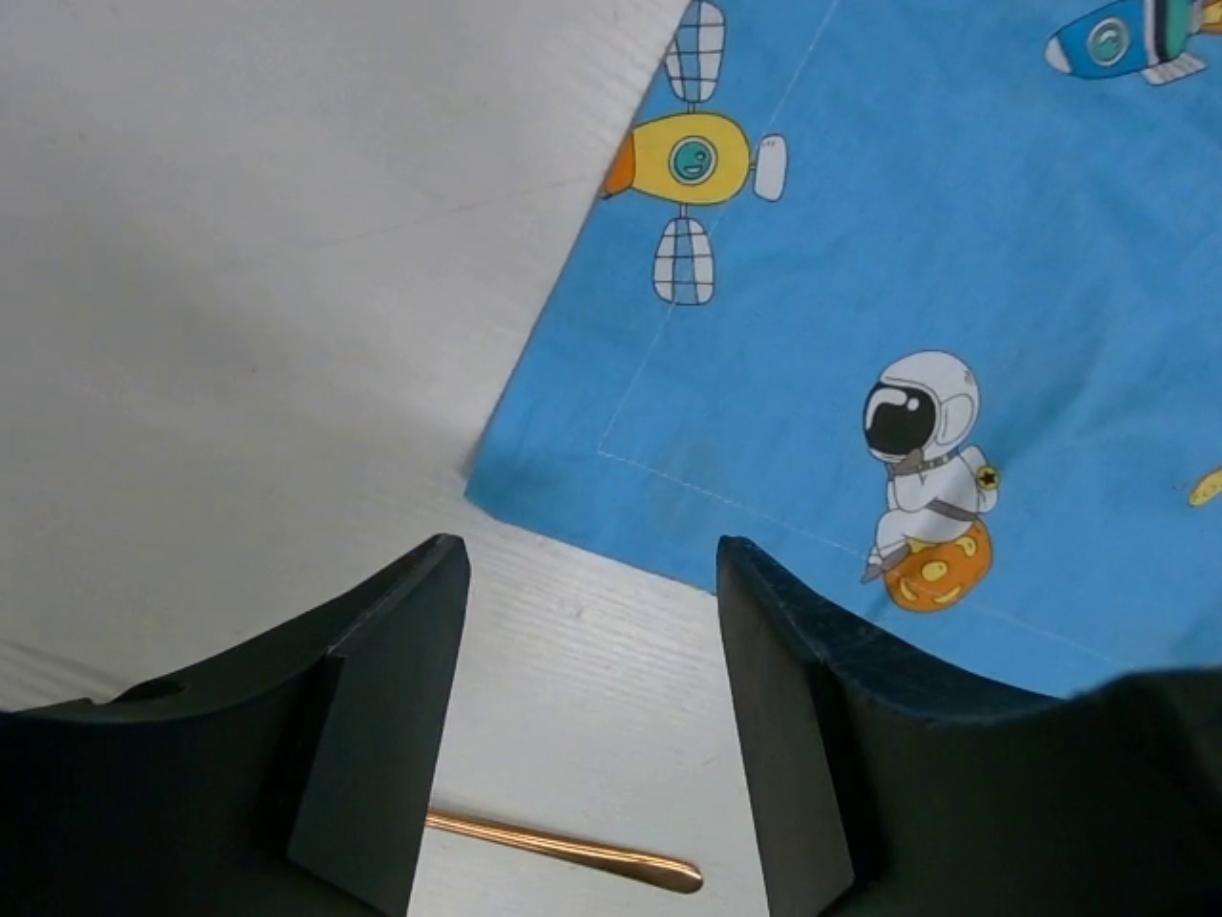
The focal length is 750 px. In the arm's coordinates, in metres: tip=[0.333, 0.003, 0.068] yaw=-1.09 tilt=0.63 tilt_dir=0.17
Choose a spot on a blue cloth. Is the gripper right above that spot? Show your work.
Blue cloth: pixel (999, 209)
Where the gripper would land: (552, 475)
Error right in the image ~ 0.121 m
Error up in the image ~ 0.066 m
Image right, in the arm's axes = (cos(yaw), sin(yaw)) = (cos(-1.09), sin(-1.09)) = (0.462, -0.887)
Image up, in the arm's axes = (-sin(yaw), cos(yaw)) = (0.887, 0.462)
Move = error right * image right + error up * image up = 0.121 * (0.462, -0.887) + 0.066 * (0.887, 0.462) = (0.114, -0.077) m
Target = tip + move = (0.333, 0.003) + (0.114, -0.077) = (0.447, -0.074) m
Length of the move = sqrt(0.114**2 + (-0.077)**2) = 0.138 m
Lined up (within 0.02 m)? 0.138 >= 0.02, so no
